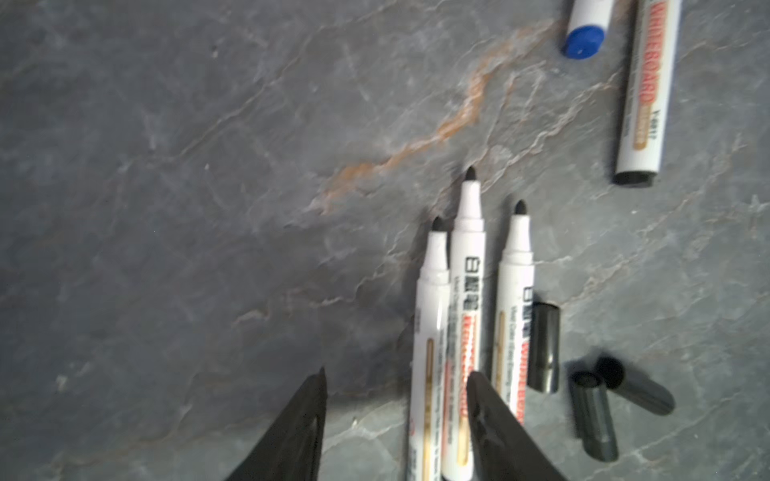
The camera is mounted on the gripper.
<question>If you want to line up with the black cap at (629, 383), is it a left or a right move?
[a] right [b] left</question>
<answer>a</answer>
<question>What two moves in the plane normal to the approach direction would put the TCP in line with the blue cap at (586, 37)?
[a] 8.2 cm right; 10.6 cm up [b] 8.2 cm left; 10.6 cm down [c] 8.2 cm left; 10.6 cm up [d] 8.2 cm right; 10.6 cm down</question>
<answer>a</answer>
<question>What two moves in the plane normal to the approach direction would put the TCP in line with the white pen at (469, 236)?
[a] 3.3 cm right; 3.9 cm down [b] 3.3 cm left; 3.9 cm up [c] 3.3 cm right; 3.9 cm up [d] 3.3 cm left; 3.9 cm down</question>
<answer>c</answer>
